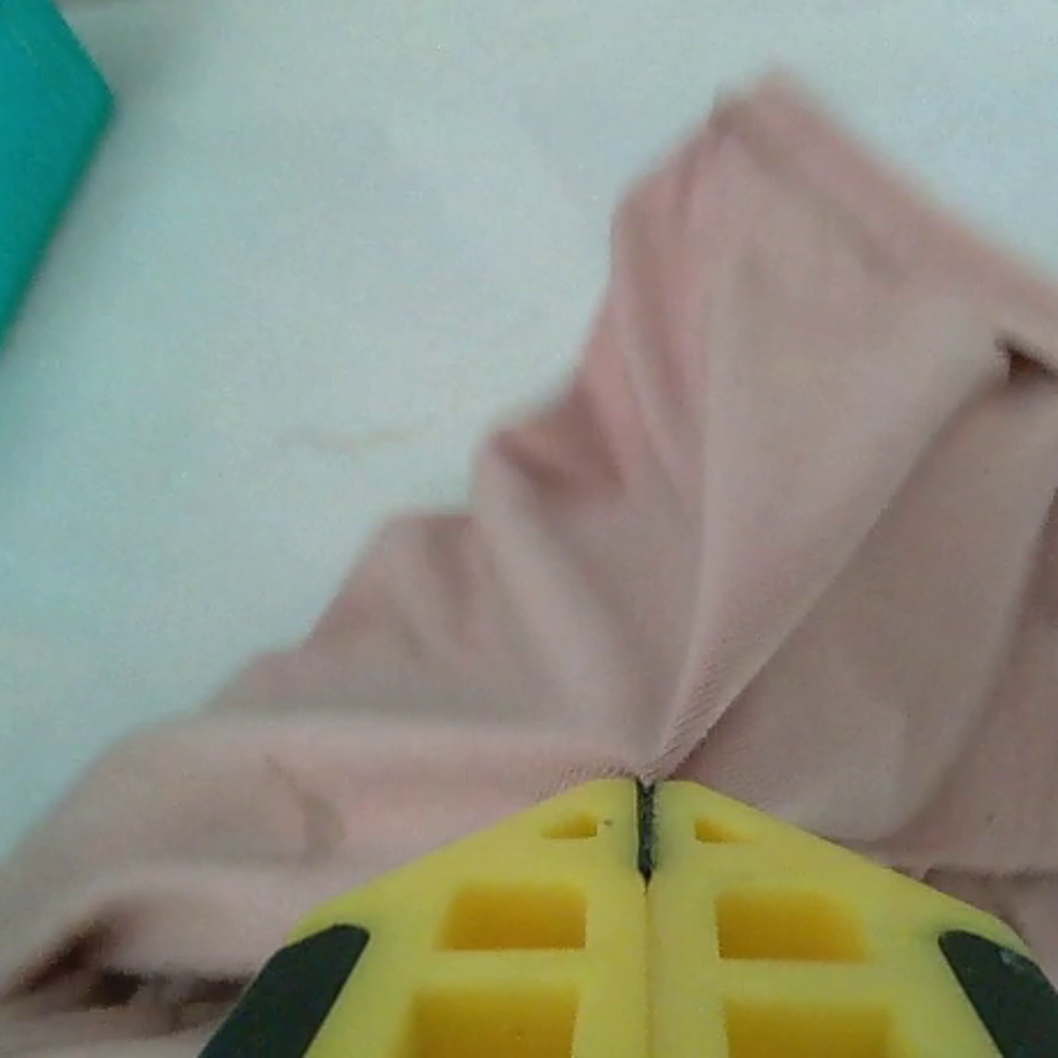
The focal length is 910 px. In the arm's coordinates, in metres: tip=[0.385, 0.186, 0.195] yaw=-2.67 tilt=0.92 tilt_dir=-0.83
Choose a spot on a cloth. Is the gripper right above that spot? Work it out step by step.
Cloth: at (819, 556)
Going straight down, the gripper lands at: (858, 871)
Offset right in the image ≈ 0.001 m
Offset up in the image ≈ 0.080 m
Image right, in the arm's axes = (cos(yaw), sin(yaw)) = (cos(-2.67), sin(-2.67)) = (-0.891, -0.454)
Image up, in the arm's axes = (-sin(yaw), cos(yaw)) = (0.454, -0.891)
Move = offset right · image right + offset up · image up = 0.001 · (-0.891, -0.454) + 0.080 · (0.454, -0.891) = (0.035, -0.072) m
Target = tip + move = (0.385, 0.186) + (0.035, -0.072) = (0.420, 0.114) m
Distance to move = √(0.035² + (-0.072)²) = 0.080 m
Lined up (within 0.02 m)? 0.080 ≥ 0.02, so no
